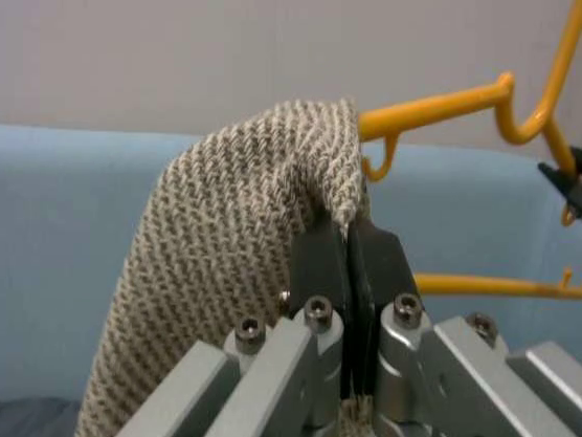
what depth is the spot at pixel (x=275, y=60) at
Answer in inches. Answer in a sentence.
Its depth is about 28 in.
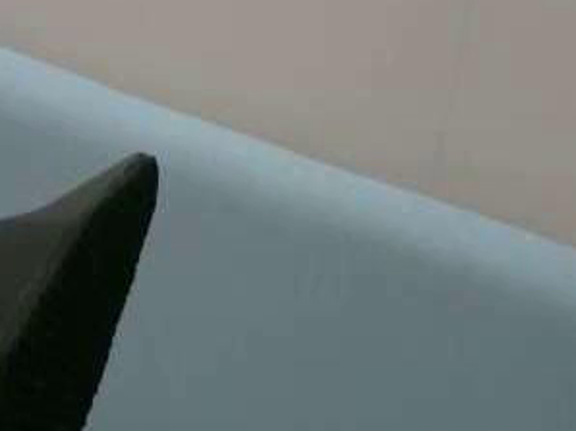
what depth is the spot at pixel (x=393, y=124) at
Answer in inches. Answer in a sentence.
Its depth is about 32 in.
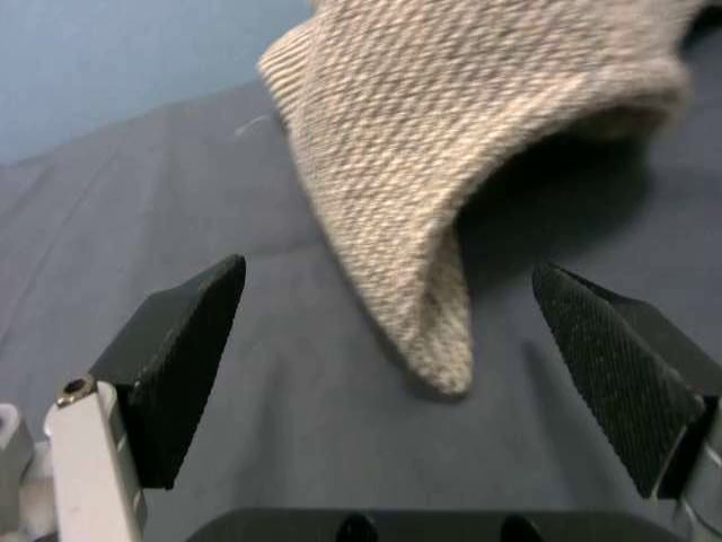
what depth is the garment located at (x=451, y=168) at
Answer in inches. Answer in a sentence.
Its depth is about 5 in.
